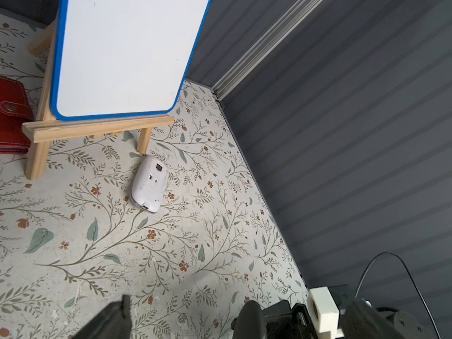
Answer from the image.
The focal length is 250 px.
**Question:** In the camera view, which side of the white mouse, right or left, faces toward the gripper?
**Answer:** Right

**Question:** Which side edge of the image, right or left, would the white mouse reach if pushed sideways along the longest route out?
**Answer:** Right

